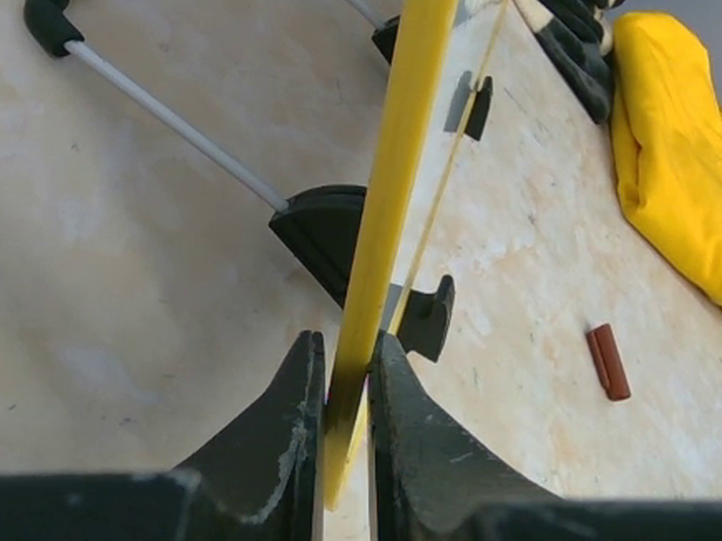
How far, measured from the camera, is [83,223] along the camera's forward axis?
0.197 m

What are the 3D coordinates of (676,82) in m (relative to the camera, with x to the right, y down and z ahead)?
(0.268, -0.160, 0.610)

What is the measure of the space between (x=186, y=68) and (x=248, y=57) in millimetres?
36

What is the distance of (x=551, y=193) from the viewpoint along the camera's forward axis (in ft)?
1.472

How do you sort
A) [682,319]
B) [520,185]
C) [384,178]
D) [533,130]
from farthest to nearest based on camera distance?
[682,319]
[533,130]
[520,185]
[384,178]

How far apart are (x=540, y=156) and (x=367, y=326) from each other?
364 mm

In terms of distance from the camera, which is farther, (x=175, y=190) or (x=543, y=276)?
(x=543, y=276)

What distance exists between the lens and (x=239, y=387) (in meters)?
0.213

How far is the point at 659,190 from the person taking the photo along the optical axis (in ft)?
1.713

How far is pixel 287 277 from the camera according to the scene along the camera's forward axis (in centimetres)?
24.7

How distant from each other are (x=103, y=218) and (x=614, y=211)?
405mm

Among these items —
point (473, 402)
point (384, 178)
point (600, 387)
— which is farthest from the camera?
point (600, 387)

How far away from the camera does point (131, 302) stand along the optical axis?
7.81 inches

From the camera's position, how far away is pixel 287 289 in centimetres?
24.5

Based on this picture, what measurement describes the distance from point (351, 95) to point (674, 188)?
0.314 metres

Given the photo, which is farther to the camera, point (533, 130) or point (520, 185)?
point (533, 130)

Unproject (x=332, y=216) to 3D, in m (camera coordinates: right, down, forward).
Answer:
(-0.009, -0.016, 0.214)

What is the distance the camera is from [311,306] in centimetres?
25.0

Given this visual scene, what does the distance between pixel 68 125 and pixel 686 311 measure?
0.470 metres

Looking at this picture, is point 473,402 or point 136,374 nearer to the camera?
point 136,374

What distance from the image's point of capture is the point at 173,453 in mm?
188

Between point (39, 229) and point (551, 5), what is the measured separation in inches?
19.65

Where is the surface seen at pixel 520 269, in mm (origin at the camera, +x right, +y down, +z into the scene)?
(82, -1, 374)
